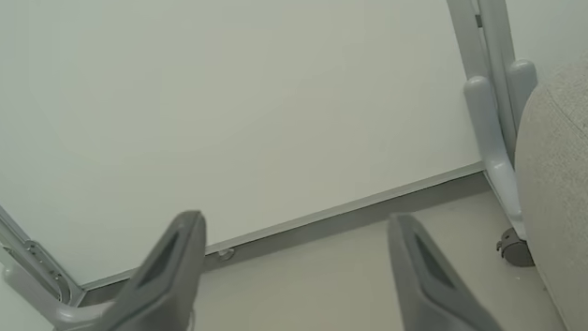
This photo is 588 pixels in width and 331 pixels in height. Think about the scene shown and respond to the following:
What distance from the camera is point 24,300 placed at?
2.980 feet

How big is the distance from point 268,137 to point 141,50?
0.260 metres

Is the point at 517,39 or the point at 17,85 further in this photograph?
the point at 17,85

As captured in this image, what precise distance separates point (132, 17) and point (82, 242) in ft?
1.734

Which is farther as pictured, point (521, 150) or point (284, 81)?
point (284, 81)

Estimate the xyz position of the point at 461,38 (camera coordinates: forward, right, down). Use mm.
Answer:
(727, 257, -194)

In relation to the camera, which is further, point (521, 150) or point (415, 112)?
point (415, 112)

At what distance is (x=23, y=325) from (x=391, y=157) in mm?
796

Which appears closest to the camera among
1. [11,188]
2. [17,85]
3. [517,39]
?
[517,39]

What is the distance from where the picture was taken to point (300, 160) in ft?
2.804

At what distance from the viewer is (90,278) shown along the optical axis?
1060 millimetres

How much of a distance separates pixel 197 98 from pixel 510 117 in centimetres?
52.8

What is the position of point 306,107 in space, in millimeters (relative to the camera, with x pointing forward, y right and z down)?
(801, 21, -99)

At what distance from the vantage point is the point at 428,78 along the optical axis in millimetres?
761

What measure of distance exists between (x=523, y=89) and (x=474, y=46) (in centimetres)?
10.6

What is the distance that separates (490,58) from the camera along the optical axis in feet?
2.430

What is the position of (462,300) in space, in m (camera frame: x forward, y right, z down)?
(0.084, 0.031, 0.025)

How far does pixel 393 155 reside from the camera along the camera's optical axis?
2.745ft

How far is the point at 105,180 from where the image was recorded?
35.77 inches

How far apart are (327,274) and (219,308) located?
23.5 centimetres

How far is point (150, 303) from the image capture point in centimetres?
8.2

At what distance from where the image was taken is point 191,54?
2.514 ft

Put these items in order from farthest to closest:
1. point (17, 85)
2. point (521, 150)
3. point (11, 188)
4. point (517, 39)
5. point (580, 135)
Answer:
point (11, 188) > point (17, 85) > point (517, 39) > point (521, 150) > point (580, 135)
